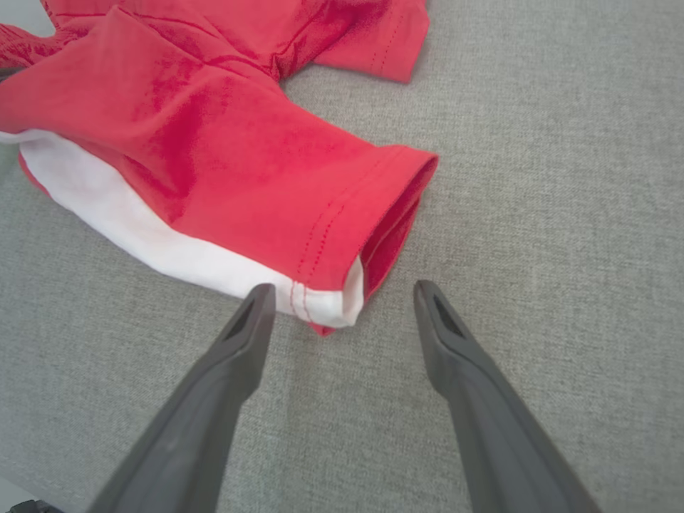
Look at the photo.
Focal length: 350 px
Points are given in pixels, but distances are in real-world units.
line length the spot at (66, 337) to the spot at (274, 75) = 15.4 cm
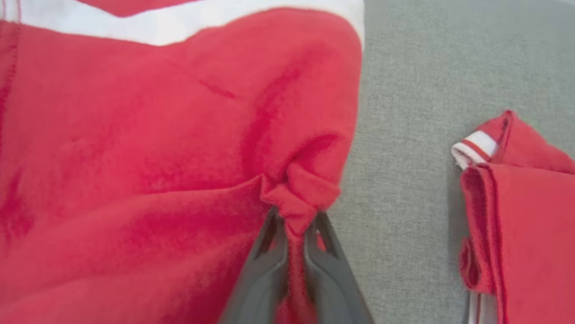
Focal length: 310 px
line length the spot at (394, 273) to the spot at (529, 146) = 10.9 cm
